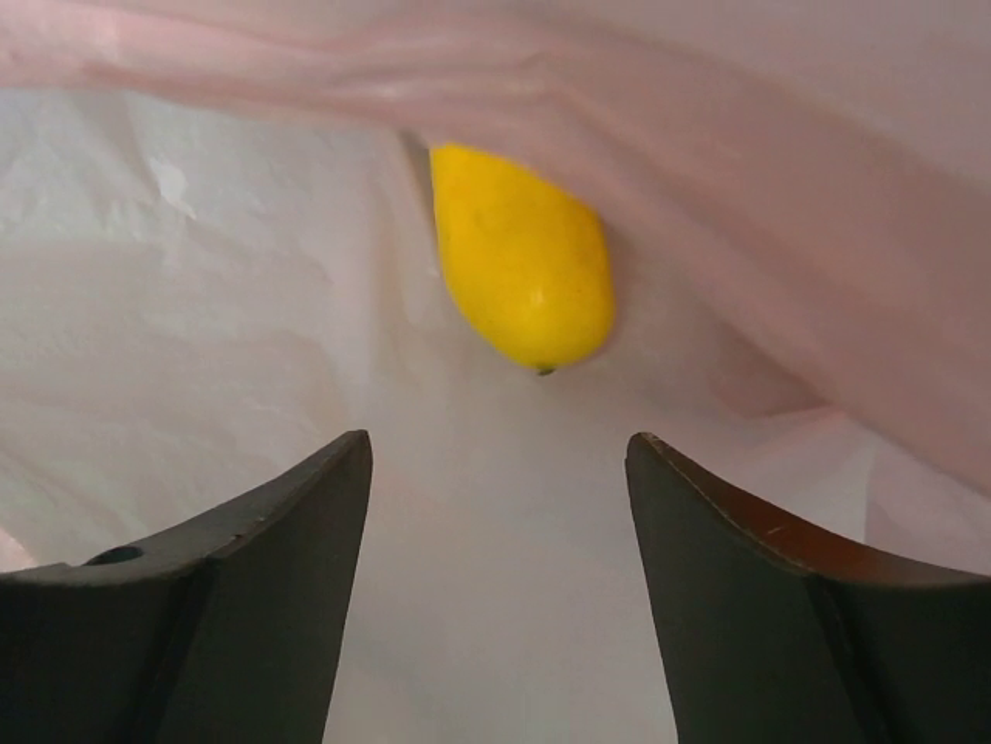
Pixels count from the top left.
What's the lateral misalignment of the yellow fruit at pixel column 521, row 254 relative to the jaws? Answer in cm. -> Right 0.8 centimeters.
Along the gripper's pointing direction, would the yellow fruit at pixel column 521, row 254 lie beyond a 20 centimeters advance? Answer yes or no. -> No.
